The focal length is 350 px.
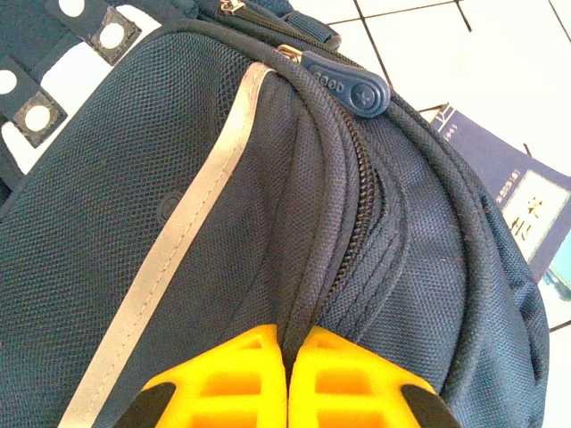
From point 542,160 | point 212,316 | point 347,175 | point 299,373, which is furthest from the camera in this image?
point 542,160

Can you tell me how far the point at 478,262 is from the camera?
0.316ft

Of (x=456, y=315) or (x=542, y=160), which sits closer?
(x=456, y=315)

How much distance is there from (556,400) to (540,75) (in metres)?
0.27

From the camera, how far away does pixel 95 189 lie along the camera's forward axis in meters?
0.13

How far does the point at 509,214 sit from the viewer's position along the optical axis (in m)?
0.27

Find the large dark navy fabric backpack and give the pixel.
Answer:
[135,197]

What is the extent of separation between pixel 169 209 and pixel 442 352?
0.09 m

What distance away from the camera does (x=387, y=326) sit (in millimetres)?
94

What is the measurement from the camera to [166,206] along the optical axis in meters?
0.12

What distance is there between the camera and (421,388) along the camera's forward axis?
63mm

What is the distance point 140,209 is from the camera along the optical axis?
0.12 m

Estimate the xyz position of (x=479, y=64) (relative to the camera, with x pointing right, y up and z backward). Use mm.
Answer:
(178, 138, -317)

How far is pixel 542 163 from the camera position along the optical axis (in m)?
0.29

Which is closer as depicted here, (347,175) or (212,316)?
(347,175)

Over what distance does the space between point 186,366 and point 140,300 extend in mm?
59

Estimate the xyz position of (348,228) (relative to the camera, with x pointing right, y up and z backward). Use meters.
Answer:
(0.016, -0.003, -0.088)
